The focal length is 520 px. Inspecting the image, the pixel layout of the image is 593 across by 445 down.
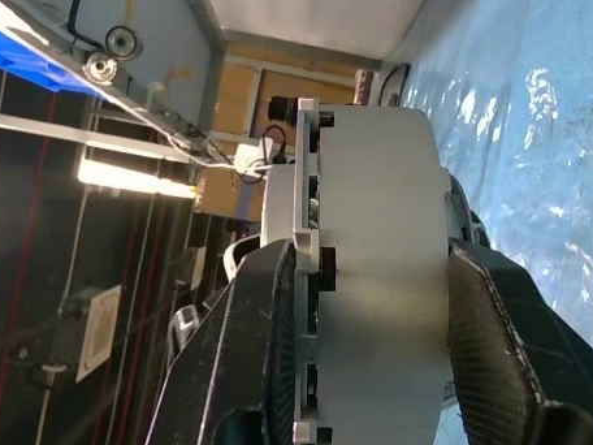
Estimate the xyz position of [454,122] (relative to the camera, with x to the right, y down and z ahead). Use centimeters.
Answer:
(16.6, -10.4, 53.3)

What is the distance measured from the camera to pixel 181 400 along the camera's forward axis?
0.205 feet

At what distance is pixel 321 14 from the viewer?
0.982m

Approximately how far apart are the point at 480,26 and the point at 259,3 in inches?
22.34

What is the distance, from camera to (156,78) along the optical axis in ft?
2.635

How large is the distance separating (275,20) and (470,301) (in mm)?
1036

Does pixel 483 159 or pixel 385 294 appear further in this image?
pixel 483 159

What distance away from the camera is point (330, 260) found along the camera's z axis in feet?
0.305

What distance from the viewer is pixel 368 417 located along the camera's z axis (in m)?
0.099

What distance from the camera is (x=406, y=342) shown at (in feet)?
0.302

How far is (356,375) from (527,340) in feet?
0.121

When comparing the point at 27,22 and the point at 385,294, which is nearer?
the point at 385,294

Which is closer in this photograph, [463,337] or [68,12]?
[463,337]

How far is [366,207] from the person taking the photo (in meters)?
0.096

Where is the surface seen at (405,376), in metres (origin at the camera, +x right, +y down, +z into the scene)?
(0.020, 0.028, 0.094)

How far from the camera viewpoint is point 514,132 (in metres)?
0.376

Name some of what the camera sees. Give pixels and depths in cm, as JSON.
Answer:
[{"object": "lid", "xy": [307, 285], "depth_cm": 9.3}]

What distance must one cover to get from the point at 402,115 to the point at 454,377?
55 mm
